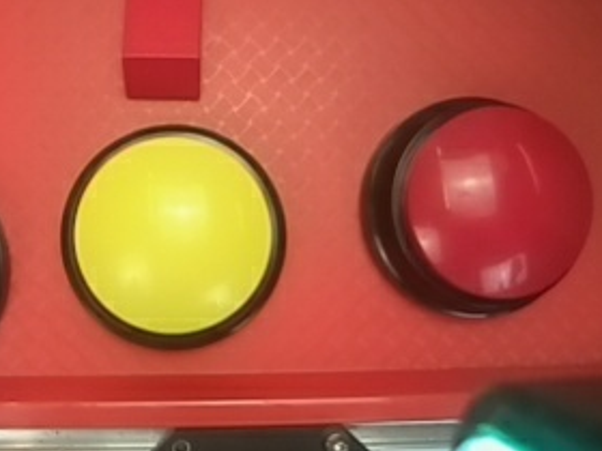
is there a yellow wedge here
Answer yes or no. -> no
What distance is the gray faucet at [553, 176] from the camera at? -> no gray faucet in view
Depth to the yellow button at [175, 239], please. -> 249 millimetres
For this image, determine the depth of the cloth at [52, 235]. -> not in view
Locate the red button and estimate the distance from the camera (millimeters). -> [482, 202], 267 millimetres
